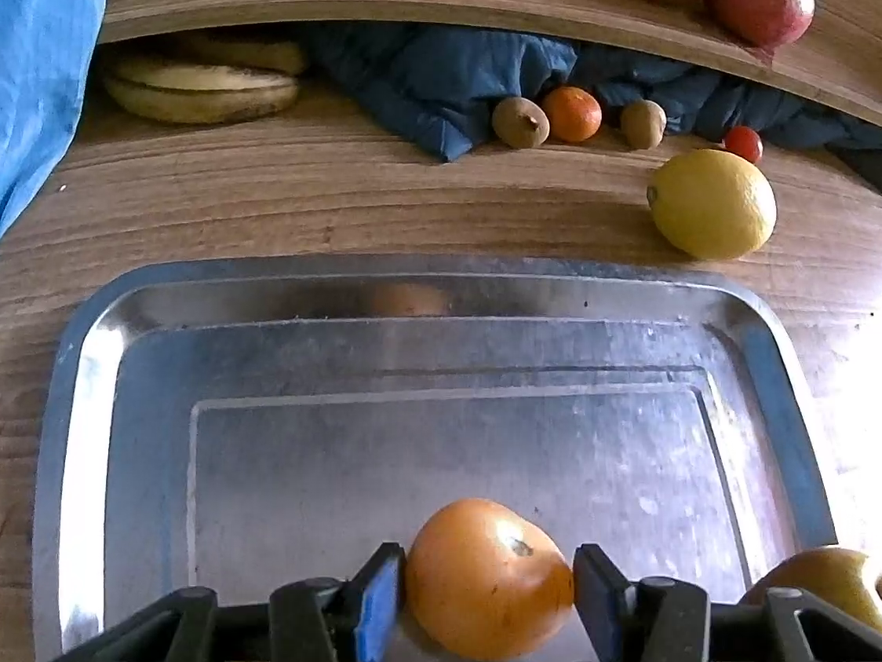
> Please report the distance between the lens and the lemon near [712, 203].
About 237 millimeters.
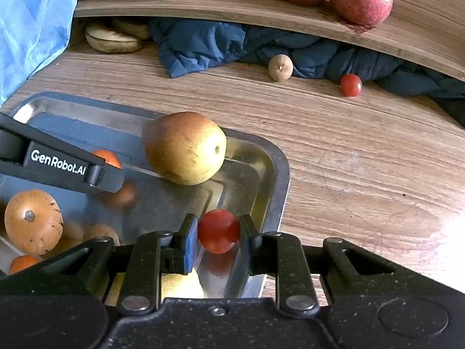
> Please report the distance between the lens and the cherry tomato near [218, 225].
About 142 millimeters.
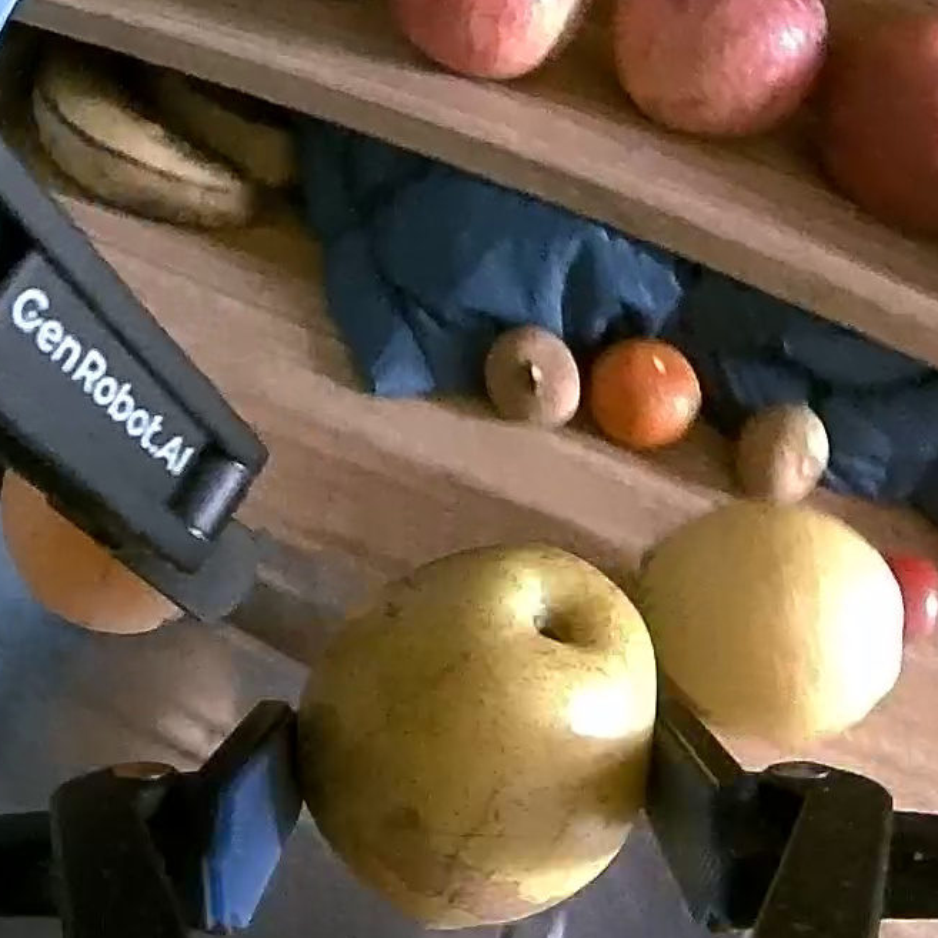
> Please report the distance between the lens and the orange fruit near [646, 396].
About 308 millimeters.
